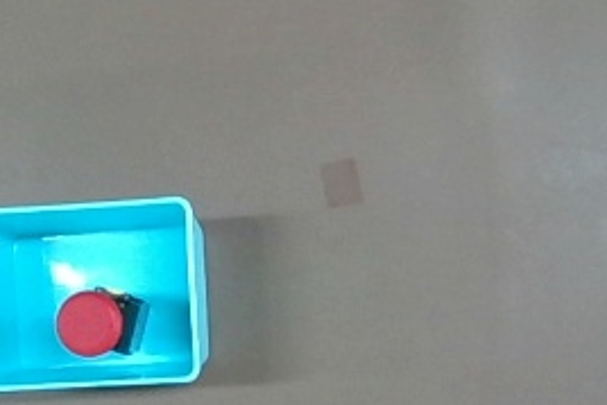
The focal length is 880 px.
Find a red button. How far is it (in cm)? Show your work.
Pixel: (91, 317)
Edges: (57, 323), (123, 323)
Size in pixels = 123 - 57 = 66 px
Physical size ≈ 3.8 cm
Distance from the camera = focal length · physical size / size in pixels = 880 · 3.8 / 66 = 50.7 cm
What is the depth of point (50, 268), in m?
0.58
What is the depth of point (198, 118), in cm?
57.6
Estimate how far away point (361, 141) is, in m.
0.57
